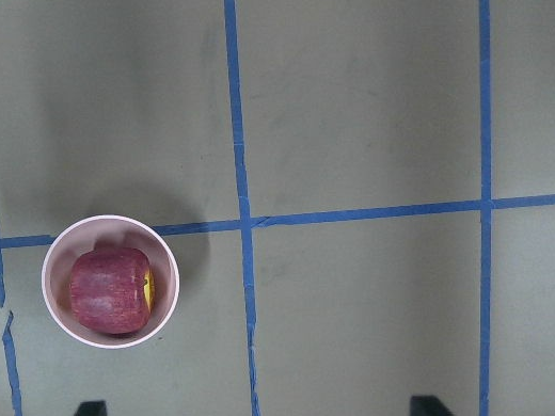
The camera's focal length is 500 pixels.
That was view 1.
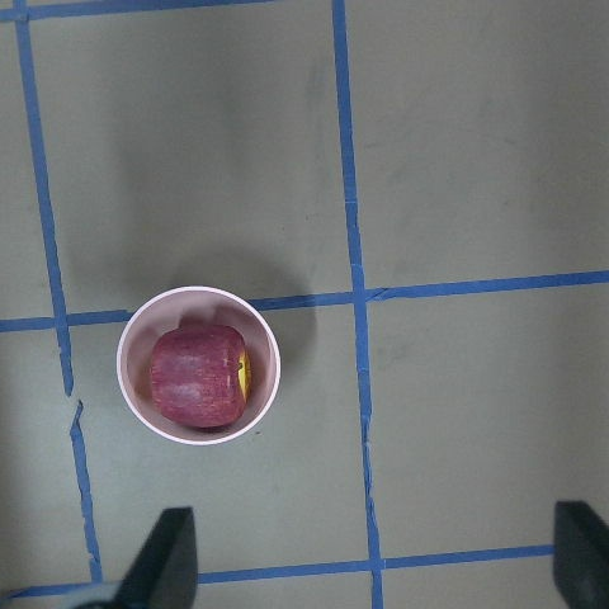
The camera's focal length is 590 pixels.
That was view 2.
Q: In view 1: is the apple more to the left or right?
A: left
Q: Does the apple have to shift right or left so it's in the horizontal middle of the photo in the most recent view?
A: right
